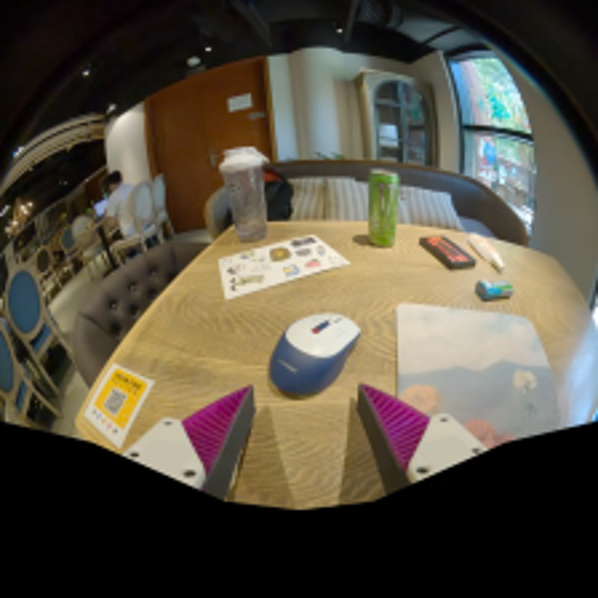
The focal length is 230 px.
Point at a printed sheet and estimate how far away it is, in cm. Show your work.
Position in the image: (281, 262)
Opposite edges: (222, 279), (330, 248)
Size in the image = √((330 - 222)² + (279 - 248)²) = 112 px
Real size ≈ 21.1 cm
Distance = focal length · real size / size in the image = 230 · 21.1 / 112 = 43.3 cm
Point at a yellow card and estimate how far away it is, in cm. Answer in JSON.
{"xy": [118, 401], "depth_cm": 19.7}
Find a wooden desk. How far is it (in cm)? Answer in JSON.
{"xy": [228, 335], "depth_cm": 28.3}
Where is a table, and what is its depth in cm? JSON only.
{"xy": [201, 335], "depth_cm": 28.7}
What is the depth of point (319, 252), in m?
0.442
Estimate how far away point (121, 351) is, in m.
0.268
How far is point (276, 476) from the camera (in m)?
0.145
